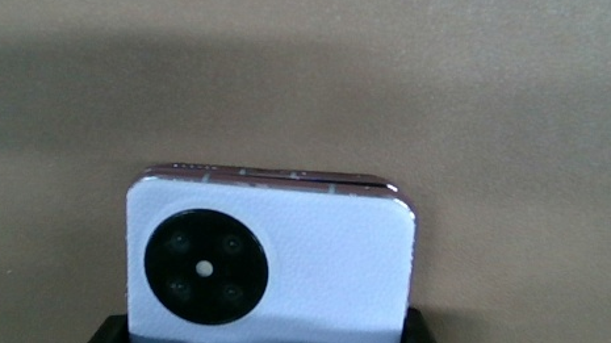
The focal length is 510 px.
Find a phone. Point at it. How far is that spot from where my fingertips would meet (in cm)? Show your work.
Where the fingertips would meet: at (265, 327), depth ≈ 16.4 cm
Phone: at (271, 275), depth ≈ 12.7 cm
Ahead = object depth - fingertip depth = 12.7 - 16.4 = -3.7 cm
Right of the fingertips ≈ 0.4 cm
Down from the fingertips ≈ -2.7 cm
Straight-line distance = √(ahead² + right² + down²) = √((-3.7)² + 0.4² + (-2.7)²) = 4.6 cm
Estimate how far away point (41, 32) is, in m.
0.134
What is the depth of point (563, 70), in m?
0.125
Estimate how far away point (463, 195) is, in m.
0.133
